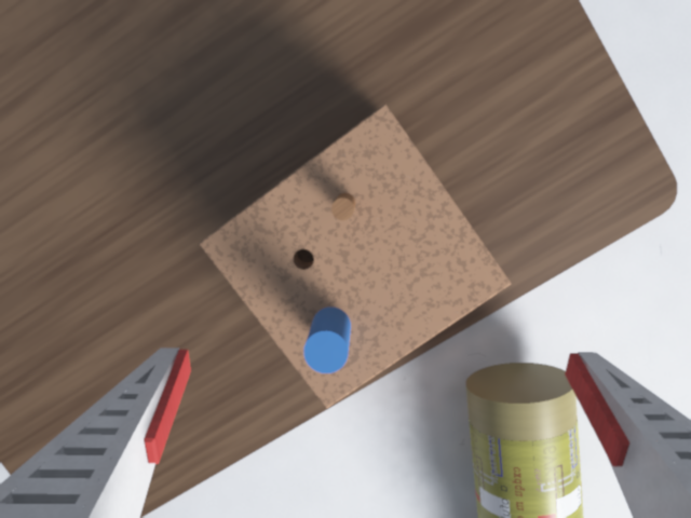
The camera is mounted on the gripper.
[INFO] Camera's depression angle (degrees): 80
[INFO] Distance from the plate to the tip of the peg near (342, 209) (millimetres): 23
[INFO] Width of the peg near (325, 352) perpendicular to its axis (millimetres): 14
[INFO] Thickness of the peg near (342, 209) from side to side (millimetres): 7
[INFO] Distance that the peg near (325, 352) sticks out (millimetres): 29
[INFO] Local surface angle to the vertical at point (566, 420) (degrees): 52
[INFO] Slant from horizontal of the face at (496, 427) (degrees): 40
